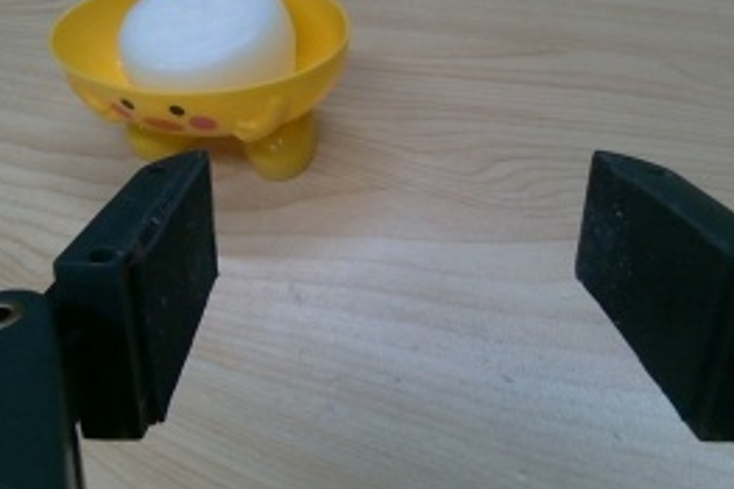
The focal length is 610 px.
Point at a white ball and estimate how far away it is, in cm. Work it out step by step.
Location: (207, 34)
Edges: (120, 39), (289, 22)
Apparent span = sqrt((289 - 120)**2 + (39 - 22)**2) = 170 px
Physical span ~ 6.3 cm
Depth = focal length * physical span / apparent span = 610 * 6.3 / 170 = 22.6 cm
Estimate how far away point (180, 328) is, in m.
0.084
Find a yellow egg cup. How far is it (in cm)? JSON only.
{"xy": [260, 113], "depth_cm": 21.6}
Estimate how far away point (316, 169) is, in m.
0.252
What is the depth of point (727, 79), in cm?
25.2
